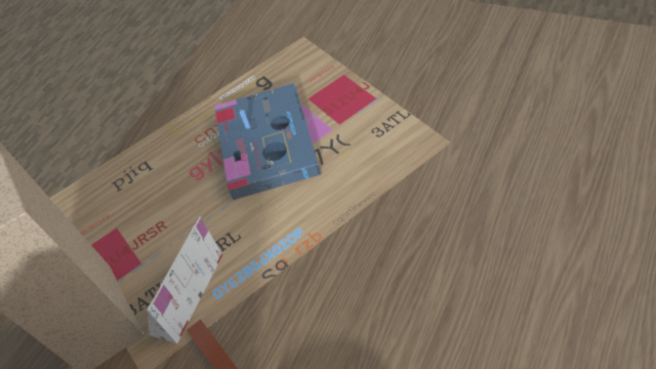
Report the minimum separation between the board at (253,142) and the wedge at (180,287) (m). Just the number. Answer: 0.062
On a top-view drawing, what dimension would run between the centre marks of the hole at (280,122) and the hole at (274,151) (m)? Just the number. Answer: 0.040
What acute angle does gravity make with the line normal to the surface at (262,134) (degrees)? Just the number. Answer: 0
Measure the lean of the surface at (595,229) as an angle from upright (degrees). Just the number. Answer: 90
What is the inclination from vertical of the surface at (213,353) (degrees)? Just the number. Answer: 90
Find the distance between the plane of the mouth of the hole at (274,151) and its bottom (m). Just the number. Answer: 0.015
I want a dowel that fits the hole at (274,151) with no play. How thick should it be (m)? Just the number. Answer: 0.026
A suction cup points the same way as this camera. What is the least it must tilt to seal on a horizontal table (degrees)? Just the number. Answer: 39
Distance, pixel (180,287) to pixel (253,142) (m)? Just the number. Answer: 0.185
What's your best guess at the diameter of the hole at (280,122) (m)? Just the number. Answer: 0.021
